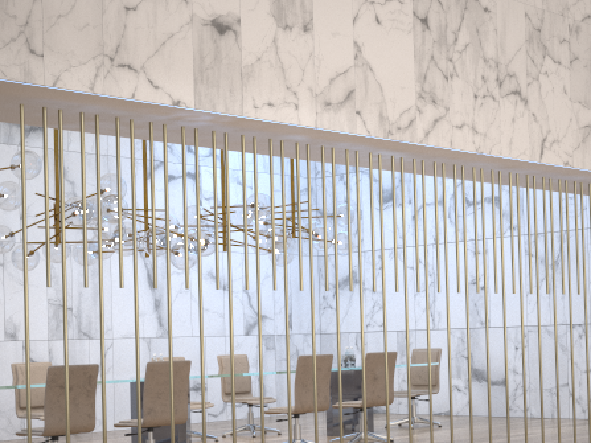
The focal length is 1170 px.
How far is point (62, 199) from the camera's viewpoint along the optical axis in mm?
6547

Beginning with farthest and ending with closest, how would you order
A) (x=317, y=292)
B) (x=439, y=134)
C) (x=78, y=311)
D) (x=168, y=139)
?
(x=317, y=292)
(x=78, y=311)
(x=439, y=134)
(x=168, y=139)

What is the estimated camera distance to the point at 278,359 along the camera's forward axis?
59.2 feet

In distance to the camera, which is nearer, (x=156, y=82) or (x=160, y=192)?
(x=156, y=82)

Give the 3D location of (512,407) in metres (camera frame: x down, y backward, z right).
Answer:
(2.57, -15.97, 3.00)

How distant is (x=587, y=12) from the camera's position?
10.0 meters

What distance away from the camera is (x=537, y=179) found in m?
10.3

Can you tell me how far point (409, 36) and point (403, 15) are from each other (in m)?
0.15

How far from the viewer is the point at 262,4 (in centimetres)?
738

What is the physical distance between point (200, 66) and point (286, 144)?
4.56 ft

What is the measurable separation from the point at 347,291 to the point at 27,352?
1228 centimetres

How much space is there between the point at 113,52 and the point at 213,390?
11076 mm

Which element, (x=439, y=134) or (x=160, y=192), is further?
(x=160, y=192)

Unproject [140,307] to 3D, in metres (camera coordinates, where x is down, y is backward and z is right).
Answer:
(1.20, -16.35, -2.15)

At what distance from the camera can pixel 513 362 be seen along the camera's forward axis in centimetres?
1599

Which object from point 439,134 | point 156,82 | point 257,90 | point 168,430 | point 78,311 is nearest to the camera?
point 156,82

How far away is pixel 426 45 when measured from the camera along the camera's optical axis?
333 inches

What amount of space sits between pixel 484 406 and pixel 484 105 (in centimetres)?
829

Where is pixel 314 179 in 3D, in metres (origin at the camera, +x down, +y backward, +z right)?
(-0.67, -18.95, 0.30)

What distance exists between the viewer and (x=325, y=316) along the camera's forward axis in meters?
18.7

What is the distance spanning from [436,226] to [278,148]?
1370 millimetres

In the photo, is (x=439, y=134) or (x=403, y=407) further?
(x=403, y=407)

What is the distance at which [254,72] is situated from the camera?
23.9ft
